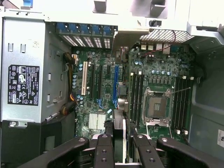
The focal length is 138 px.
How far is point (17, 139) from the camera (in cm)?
22.2
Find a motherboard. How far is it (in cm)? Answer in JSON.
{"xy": [101, 90], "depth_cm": 36.6}
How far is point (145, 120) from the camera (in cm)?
36.6
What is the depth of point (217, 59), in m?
0.286
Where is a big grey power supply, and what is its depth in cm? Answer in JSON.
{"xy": [25, 70], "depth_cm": 22.1}
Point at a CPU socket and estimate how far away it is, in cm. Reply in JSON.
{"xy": [155, 104], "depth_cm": 36.7}
